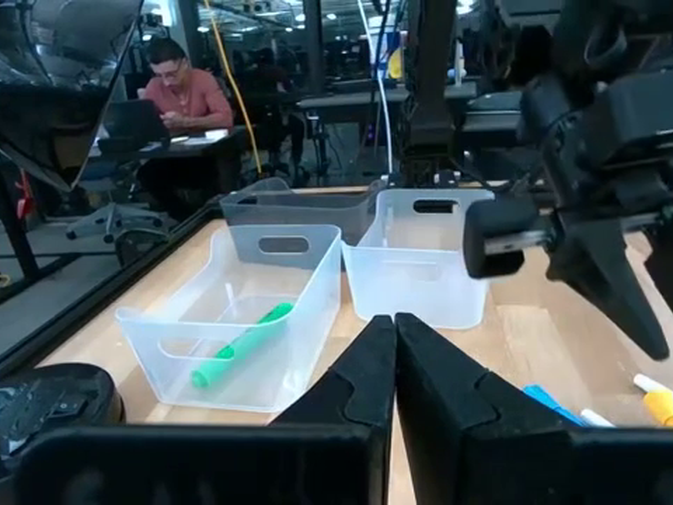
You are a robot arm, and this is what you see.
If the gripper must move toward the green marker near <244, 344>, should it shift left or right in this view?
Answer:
left
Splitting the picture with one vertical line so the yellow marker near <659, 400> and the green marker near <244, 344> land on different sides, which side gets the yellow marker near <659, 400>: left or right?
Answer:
right
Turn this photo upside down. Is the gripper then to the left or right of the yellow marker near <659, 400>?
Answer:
right
